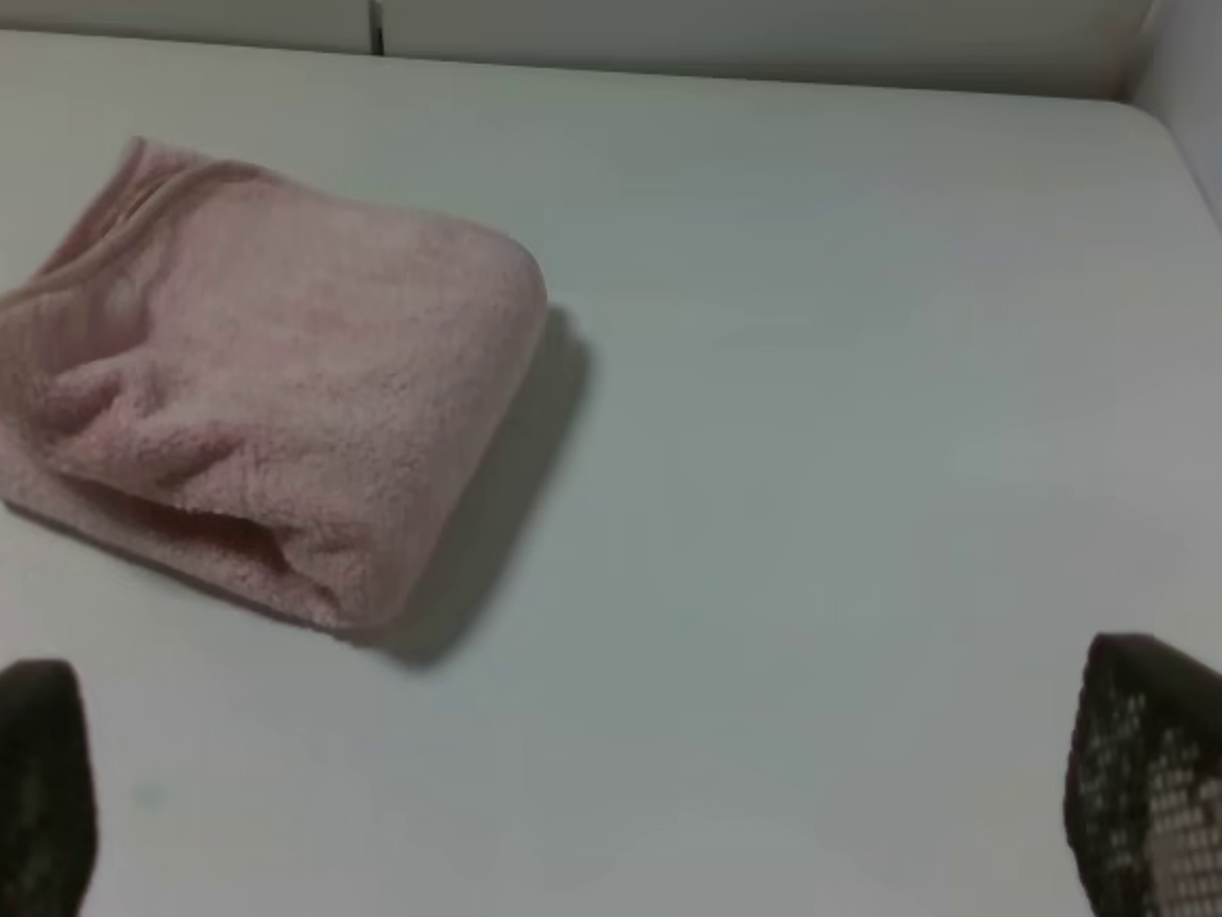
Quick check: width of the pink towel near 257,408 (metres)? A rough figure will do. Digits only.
0.16
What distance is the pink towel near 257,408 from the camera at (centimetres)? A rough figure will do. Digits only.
42
